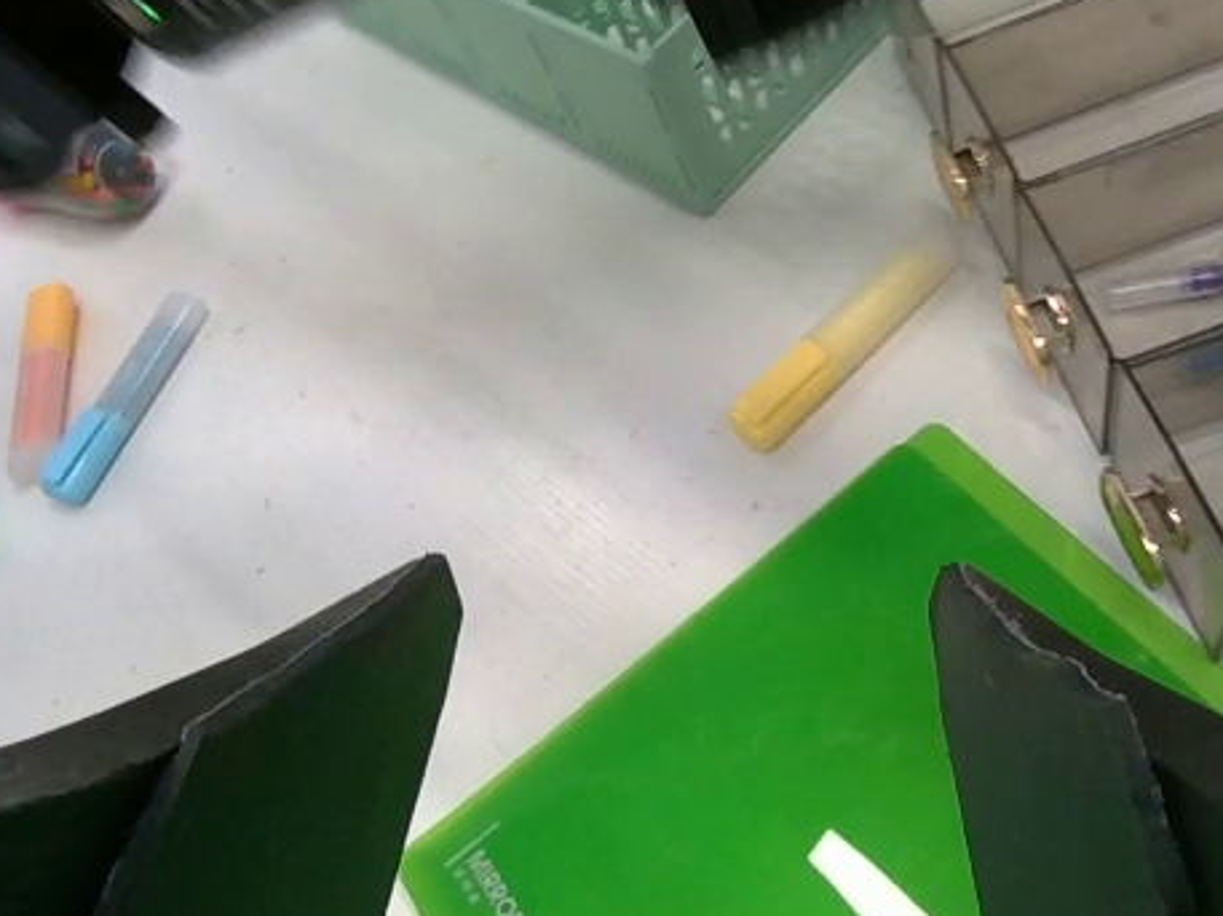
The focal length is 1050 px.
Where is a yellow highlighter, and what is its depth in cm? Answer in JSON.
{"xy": [809, 373], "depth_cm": 40.2}
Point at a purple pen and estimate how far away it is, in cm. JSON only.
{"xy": [1208, 279], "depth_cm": 38.5}
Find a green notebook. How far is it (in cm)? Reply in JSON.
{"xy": [710, 895], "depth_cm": 33.0}
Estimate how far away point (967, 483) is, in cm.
37.9
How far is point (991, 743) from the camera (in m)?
0.119
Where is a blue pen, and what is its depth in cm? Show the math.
Pixel: (89, 448)
Endpoints: (55, 500), (192, 295)
Span in pixels = sqrt((192 - 55)^2 + (500 - 295)^2) = 247 px
Actual span: about 11.9 cm
Distance from the camera = focal length * actual span / span in pixels = 1050 * 11.9 / 247 = 50.6 cm
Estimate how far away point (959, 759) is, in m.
0.136
